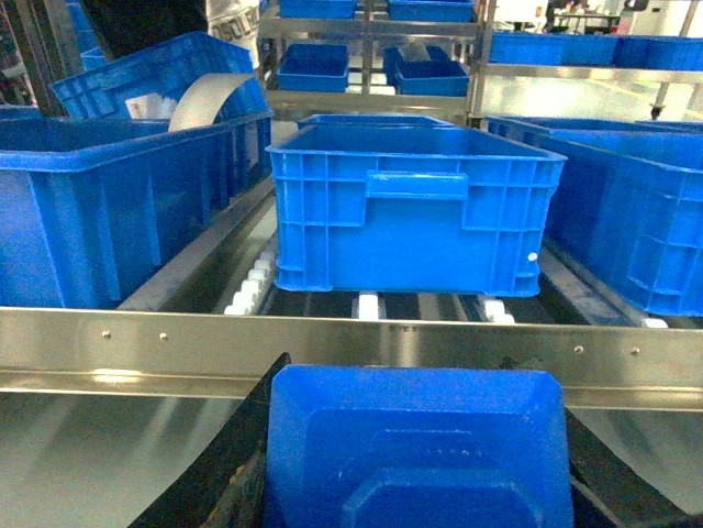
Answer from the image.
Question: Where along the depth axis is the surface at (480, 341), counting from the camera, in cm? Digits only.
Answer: 43.8

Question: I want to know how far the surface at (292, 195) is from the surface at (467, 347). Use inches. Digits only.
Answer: 9.3

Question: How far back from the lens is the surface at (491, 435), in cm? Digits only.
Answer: 6.2

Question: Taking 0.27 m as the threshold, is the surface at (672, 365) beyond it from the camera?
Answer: yep

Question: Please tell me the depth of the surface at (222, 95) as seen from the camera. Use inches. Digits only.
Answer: 30.4

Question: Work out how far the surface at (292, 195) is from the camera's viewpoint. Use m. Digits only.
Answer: 0.470

